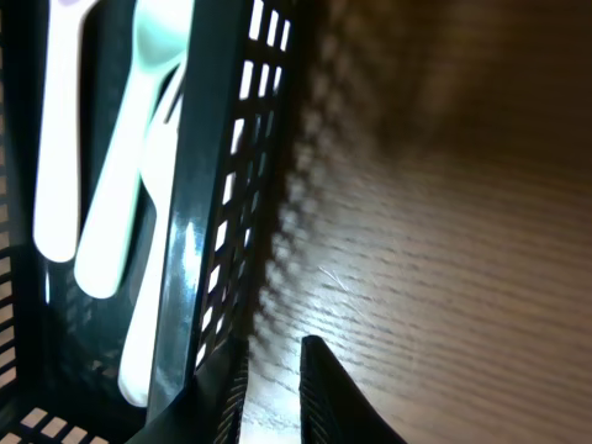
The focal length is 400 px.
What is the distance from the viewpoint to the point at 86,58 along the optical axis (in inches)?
5.87

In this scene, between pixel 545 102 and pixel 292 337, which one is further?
pixel 292 337

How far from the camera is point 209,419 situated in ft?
0.203

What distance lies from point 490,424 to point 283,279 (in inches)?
3.77

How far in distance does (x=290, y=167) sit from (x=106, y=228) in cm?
8.3

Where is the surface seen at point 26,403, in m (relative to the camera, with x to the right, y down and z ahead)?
(-0.139, 0.094, 0.197)

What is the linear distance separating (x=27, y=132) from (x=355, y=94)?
0.139m

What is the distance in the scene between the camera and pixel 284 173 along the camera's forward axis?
147 mm

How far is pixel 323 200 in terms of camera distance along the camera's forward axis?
14.6 cm

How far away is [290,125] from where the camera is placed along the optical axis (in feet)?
0.465

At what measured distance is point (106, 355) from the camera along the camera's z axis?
0.190 meters

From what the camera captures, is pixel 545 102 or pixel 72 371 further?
pixel 72 371

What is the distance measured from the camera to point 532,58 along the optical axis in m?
0.119

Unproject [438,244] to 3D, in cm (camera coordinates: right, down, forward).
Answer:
(4.9, 0.8, 14.1)

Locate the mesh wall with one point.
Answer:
[232,185]

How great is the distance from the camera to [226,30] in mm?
78

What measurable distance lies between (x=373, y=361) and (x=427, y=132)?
0.295 feet
